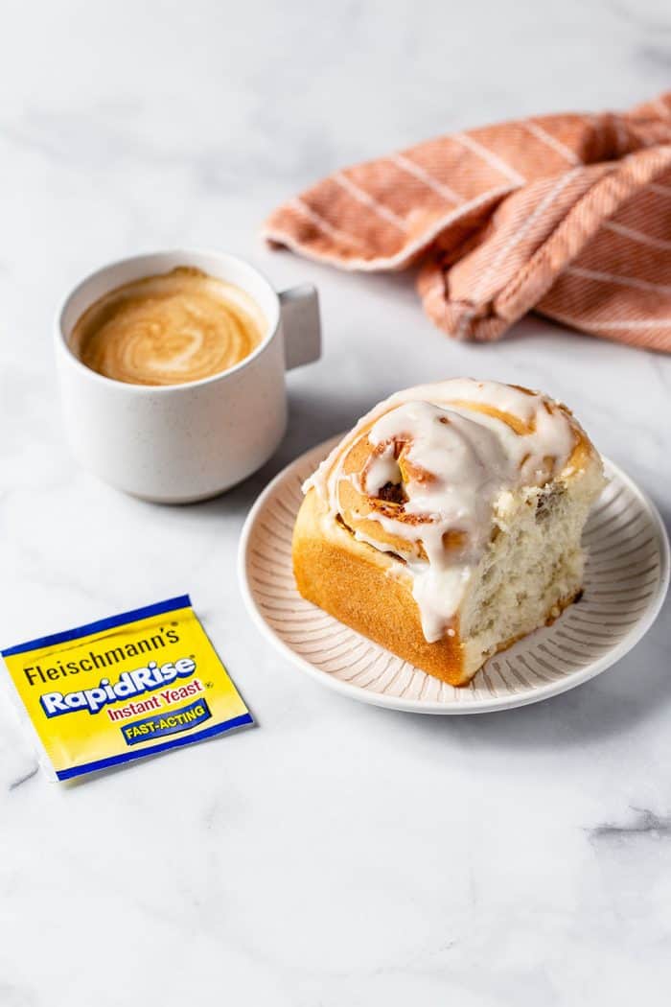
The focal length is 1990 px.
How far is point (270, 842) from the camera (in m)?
0.683
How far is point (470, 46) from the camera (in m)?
1.079
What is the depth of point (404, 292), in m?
0.924
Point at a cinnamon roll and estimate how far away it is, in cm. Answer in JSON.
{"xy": [450, 521], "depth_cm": 68.8}
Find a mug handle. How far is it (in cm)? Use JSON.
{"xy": [301, 325], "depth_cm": 82.5}
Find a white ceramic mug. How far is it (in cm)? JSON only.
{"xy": [190, 411], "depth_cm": 76.2}
